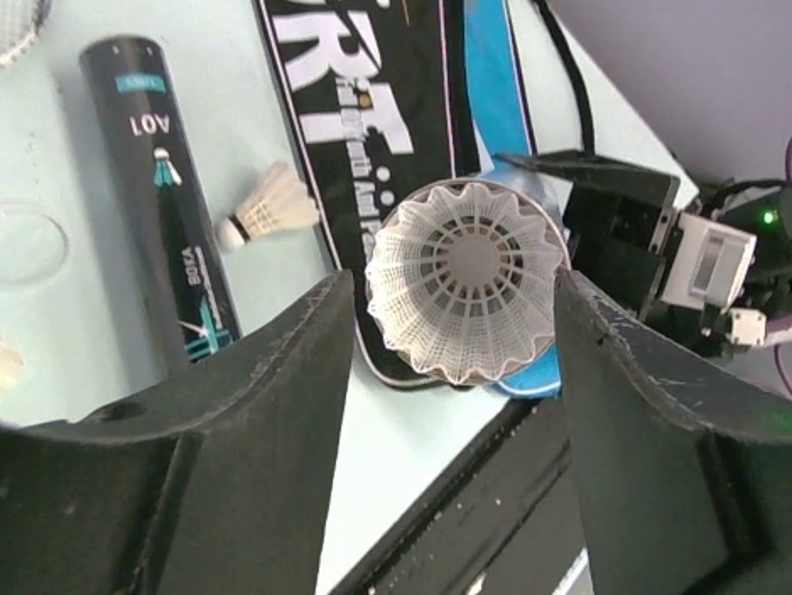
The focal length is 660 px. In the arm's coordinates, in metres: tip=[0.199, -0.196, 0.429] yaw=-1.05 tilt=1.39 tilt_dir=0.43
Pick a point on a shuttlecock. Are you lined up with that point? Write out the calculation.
Shuttlecock: pixel (466, 279)
Going straight down, the gripper lands at: (213, 477)
Offset right in the image ≈ 0.024 m
Offset up in the image ≈ 0.021 m
Image right, in the arm's axes = (cos(yaw), sin(yaw)) = (cos(-1.05), sin(-1.05)) = (0.498, -0.867)
Image up, in the arm's axes = (-sin(yaw), cos(yaw)) = (0.867, 0.498)
Move = offset right × image right + offset up × image up = 0.024 × (0.498, -0.867) + 0.021 × (0.867, 0.498) = (0.030, -0.010) m
New position = tip + move = (0.199, -0.196) + (0.030, -0.010) = (0.229, -0.206) m
Distance to move = √(0.030² + (-0.010)²) = 0.032 m
Lined up (within 0.02 m)? 0.032 ≥ 0.02, so no
